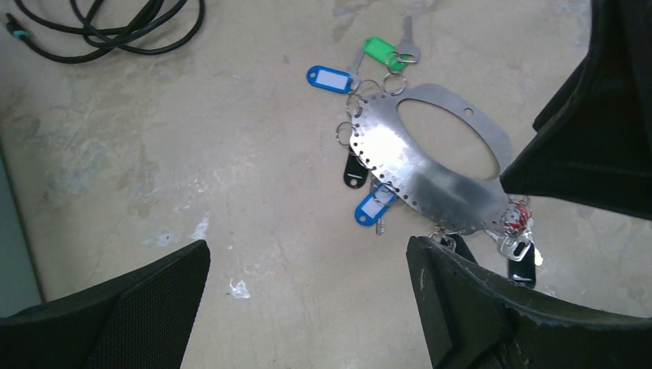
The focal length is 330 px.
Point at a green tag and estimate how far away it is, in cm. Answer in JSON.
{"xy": [379, 48], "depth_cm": 33.3}
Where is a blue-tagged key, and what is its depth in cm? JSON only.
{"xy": [327, 78], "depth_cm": 33.0}
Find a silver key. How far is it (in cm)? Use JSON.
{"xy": [354, 67], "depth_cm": 33.3}
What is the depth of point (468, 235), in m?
0.30
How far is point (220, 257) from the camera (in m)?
0.32
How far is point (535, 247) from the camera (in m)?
0.30
